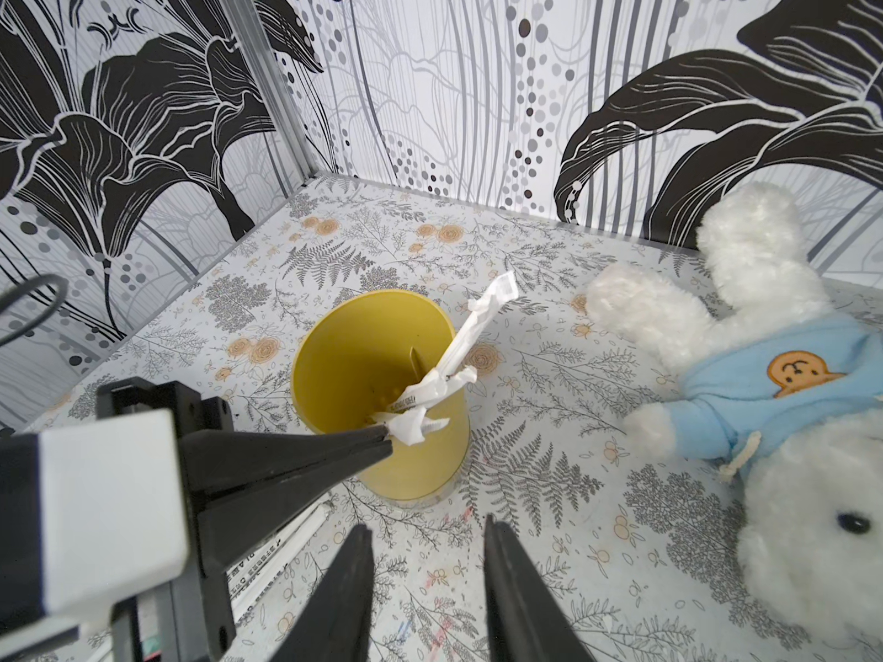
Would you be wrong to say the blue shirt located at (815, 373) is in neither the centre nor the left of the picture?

No.

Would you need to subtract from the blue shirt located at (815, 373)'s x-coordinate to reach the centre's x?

Yes.

